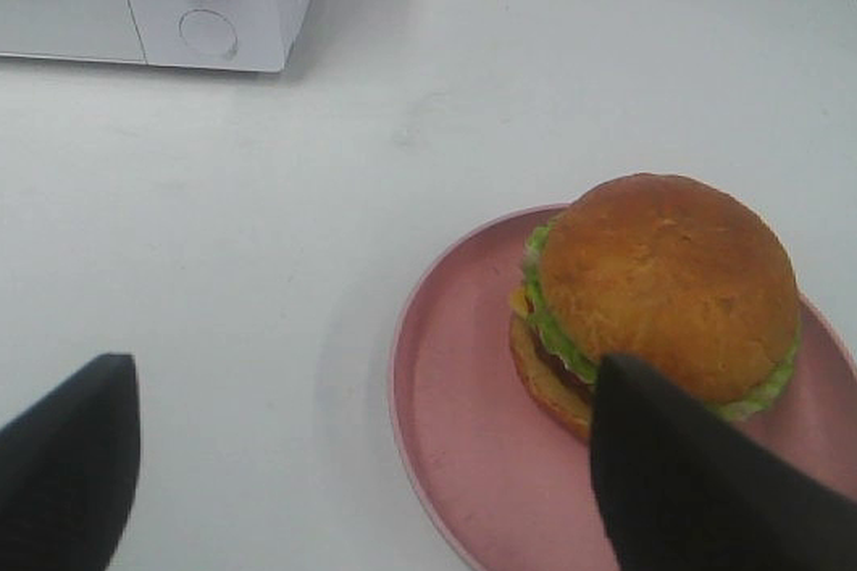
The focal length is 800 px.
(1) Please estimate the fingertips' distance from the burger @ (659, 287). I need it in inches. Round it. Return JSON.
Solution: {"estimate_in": 8}
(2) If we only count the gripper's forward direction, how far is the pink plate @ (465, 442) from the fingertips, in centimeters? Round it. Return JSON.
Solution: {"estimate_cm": 20}
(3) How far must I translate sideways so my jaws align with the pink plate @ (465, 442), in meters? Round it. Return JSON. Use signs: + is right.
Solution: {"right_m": 0.05}
